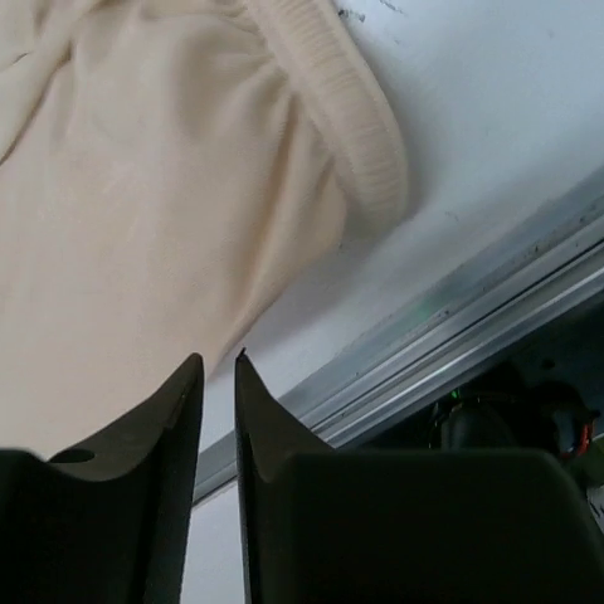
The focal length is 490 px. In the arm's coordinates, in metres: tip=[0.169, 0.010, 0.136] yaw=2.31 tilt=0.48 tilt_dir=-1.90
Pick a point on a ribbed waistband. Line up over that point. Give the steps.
Ribbed waistband: at (364, 139)
Spot straight below the gripper: (277, 251)
Error right in the image ≈ 0.035 m
Error up in the image ≈ 0.050 m
Image right, in the arm's axes = (cos(yaw), sin(yaw)) = (cos(2.31), sin(2.31)) = (-0.674, 0.739)
Image up, in the arm's axes = (-sin(yaw), cos(yaw)) = (-0.739, -0.674)
Move = error right · image right + error up · image up = 0.035 · (-0.674, 0.739) + 0.050 · (-0.739, -0.674) = (-0.061, -0.008) m
Target = tip + move = (0.169, 0.010) + (-0.061, -0.008) = (0.108, 0.002) m
Length of the move = √((-0.061)² + (-0.008)²) = 0.062 m
Lined up before moving (within 0.02 m)? 0.062 ≥ 0.02, so no
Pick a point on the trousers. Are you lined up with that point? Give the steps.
Trousers: at (62, 227)
Spot straight below the gripper: (277, 251)
Error right in the image ≈ -0.131 m
Error up in the image ≈ -0.006 m, ignoring height (the point only appears above the landing spot because of the viewpoint)
Image right, in the arm's axes = (cos(yaw), sin(yaw)) = (cos(2.31), sin(2.31)) = (-0.674, 0.739)
Image up, in the arm's axes = (-sin(yaw), cos(yaw)) = (-0.739, -0.674)
Move = error right · image right + error up · image up = -0.131 · (-0.674, 0.739) + (-0.006) · (-0.739, -0.674) = (0.093, -0.093) m
Target = tip + move = (0.169, 0.010) + (0.093, -0.093) = (0.262, -0.083) m
Length of the move = √(0.093² + (-0.093)²) = 0.132 m
Lined up (within 0.02 m)? 0.132 ≥ 0.02, so no
